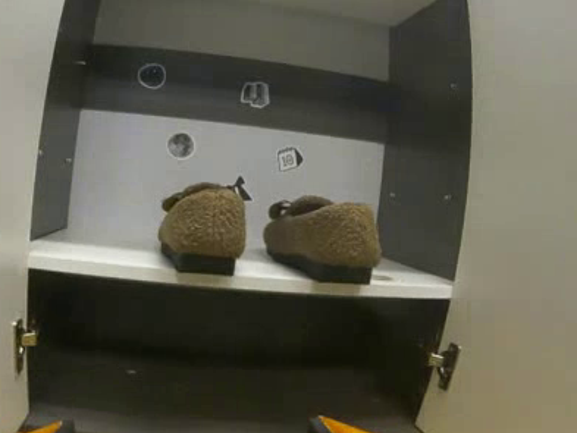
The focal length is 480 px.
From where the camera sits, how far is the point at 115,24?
61.7 cm

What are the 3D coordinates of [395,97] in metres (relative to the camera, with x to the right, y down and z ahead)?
(0.173, -0.210, 0.707)

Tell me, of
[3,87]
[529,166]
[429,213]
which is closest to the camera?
[3,87]

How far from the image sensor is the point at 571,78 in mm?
348

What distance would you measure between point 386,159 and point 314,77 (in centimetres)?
18.5

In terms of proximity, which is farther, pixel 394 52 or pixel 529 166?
pixel 394 52

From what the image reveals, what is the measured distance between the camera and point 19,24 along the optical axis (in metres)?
0.291

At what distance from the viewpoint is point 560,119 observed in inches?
14.53

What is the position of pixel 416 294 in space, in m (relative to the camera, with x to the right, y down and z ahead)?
(0.142, 0.095, 0.498)

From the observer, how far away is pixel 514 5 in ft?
1.340

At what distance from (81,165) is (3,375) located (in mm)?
390

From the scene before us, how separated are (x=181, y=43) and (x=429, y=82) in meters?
0.366

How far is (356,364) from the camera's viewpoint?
2.431 ft

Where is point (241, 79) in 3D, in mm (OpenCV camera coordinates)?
(-66, -234, 680)

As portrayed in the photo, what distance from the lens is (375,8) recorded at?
25.51 inches

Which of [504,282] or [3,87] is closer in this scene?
[3,87]

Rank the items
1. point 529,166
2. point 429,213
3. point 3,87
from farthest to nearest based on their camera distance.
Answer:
point 429,213, point 529,166, point 3,87

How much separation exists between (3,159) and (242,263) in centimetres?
27.3

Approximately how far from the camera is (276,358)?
73.1 centimetres

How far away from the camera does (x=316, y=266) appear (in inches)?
18.07

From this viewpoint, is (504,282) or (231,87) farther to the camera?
(231,87)

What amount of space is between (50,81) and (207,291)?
1.369 feet

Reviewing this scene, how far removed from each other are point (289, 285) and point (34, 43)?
0.350 m
